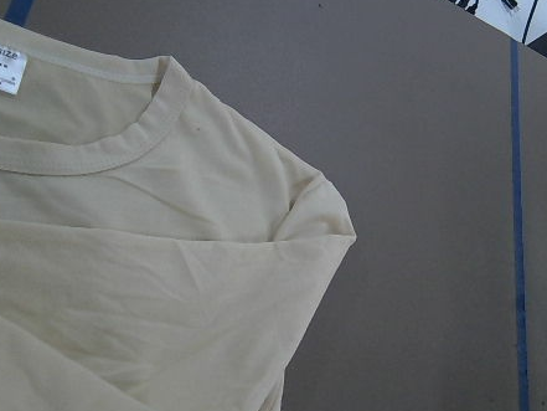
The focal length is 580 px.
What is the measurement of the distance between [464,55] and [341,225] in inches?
9.58

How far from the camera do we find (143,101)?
1.161 ft

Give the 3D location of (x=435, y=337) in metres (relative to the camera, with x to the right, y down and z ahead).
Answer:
(0.115, 0.093, 0.402)

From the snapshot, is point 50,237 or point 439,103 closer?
point 50,237

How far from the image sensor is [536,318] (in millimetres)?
456

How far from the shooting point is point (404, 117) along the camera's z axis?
455 millimetres

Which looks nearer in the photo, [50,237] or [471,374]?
[50,237]

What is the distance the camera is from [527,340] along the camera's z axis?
0.444m

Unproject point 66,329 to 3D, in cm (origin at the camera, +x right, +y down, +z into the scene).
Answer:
(-10.2, 6.1, 29.4)

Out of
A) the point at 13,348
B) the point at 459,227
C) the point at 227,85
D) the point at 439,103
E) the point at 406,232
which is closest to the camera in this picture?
the point at 13,348

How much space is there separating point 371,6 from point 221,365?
0.317 meters

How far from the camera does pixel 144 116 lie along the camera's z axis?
0.351 m

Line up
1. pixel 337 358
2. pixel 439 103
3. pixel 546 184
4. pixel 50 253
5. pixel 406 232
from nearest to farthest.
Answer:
pixel 50 253
pixel 337 358
pixel 406 232
pixel 439 103
pixel 546 184

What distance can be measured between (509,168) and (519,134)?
4.3 cm

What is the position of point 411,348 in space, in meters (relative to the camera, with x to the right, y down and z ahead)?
(0.094, 0.098, 0.390)

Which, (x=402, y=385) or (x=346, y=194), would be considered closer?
(x=402, y=385)

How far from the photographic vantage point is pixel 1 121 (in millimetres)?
312

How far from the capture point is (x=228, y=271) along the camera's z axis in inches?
13.42

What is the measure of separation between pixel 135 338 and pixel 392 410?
17.2 centimetres

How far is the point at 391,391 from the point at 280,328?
0.315 feet

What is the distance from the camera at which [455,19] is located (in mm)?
525

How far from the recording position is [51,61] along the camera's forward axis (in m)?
0.335

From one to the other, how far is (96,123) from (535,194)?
37.6 cm
